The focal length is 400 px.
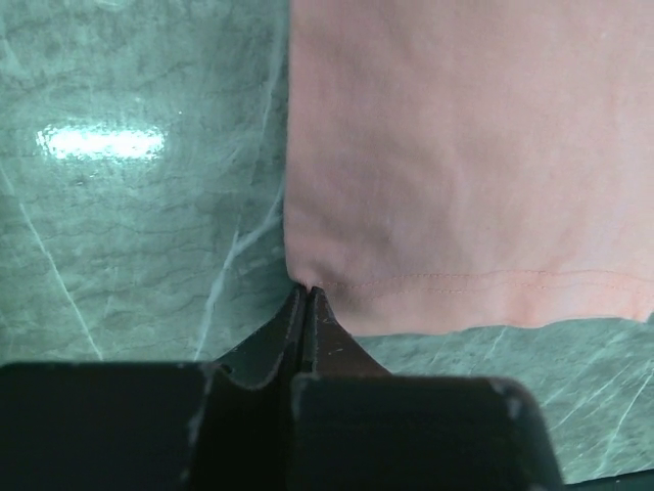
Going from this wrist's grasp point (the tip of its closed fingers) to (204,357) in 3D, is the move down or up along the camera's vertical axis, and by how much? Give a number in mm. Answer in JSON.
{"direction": "down", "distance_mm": 26}

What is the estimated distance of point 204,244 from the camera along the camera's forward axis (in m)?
0.133

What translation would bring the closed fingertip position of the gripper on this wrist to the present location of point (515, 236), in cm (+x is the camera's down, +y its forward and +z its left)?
(-2.2, 0.5, -8.0)

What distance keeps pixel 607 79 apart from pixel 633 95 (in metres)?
0.013

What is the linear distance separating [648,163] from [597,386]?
14.6 centimetres

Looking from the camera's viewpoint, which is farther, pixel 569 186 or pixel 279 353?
pixel 569 186

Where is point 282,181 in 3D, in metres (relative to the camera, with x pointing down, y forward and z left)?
(-0.021, 0.127, 0.014)

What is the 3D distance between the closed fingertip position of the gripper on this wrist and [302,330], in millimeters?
45

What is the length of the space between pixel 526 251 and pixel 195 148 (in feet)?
0.427

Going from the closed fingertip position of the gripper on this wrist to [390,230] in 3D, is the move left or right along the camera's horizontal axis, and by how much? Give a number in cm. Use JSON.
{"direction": "right", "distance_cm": 2.9}

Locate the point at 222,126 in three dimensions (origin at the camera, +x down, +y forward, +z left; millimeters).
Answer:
(-35, 114, 30)

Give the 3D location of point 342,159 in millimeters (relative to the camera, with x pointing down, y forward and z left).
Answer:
(-28, 126, -5)

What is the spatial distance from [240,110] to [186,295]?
2.66 inches

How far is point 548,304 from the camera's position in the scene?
17.8 cm

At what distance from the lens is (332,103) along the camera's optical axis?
116mm

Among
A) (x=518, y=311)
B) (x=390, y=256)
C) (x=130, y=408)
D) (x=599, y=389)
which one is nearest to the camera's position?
(x=130, y=408)

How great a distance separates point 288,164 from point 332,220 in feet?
0.081

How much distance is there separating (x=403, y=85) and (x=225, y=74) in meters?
0.051

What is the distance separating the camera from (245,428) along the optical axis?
0.049 metres

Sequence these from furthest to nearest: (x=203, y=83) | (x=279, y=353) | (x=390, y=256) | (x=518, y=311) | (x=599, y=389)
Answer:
1. (x=599, y=389)
2. (x=518, y=311)
3. (x=390, y=256)
4. (x=203, y=83)
5. (x=279, y=353)

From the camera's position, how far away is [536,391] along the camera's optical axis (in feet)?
0.729

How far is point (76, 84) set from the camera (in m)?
0.102

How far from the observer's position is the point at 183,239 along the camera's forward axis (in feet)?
0.429

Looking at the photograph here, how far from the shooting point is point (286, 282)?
14.8 cm

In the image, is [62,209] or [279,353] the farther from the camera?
[62,209]

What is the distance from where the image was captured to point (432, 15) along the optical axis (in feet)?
0.357

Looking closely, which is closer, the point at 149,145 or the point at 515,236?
the point at 149,145
